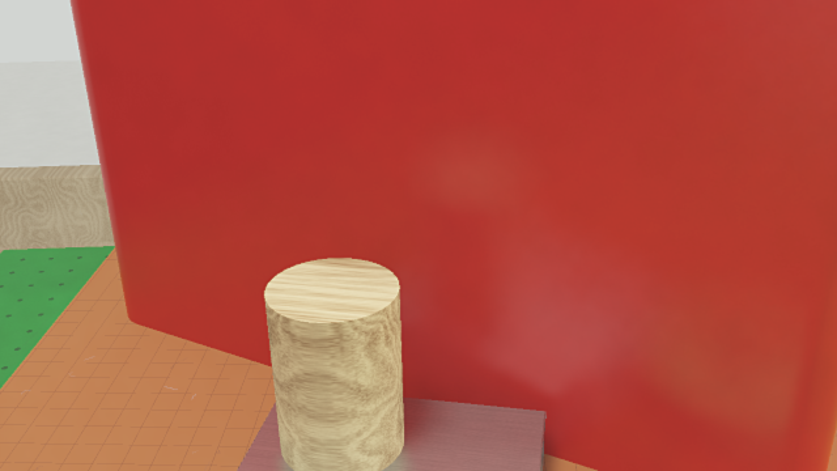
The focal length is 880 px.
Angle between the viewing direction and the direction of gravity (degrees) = 65 deg
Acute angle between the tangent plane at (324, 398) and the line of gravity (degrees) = 0 deg
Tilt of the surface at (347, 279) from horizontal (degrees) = 0 deg
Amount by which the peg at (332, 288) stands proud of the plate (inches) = 2 inches
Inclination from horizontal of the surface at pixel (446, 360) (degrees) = 90 deg
